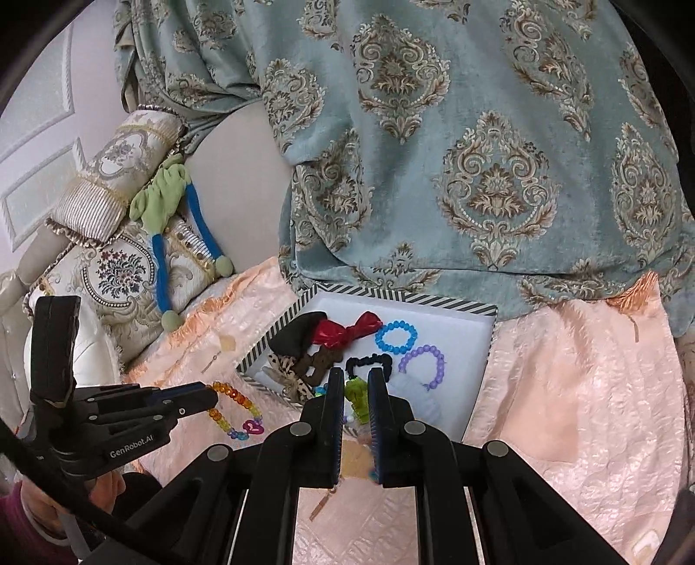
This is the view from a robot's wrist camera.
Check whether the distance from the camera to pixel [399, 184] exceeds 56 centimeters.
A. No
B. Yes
A
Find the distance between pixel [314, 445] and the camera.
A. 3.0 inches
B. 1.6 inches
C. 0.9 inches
A
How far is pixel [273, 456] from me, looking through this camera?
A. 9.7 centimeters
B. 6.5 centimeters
B
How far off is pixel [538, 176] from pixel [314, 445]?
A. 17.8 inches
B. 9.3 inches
A
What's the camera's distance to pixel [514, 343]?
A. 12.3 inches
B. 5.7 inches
A
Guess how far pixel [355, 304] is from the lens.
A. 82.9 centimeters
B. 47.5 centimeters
B
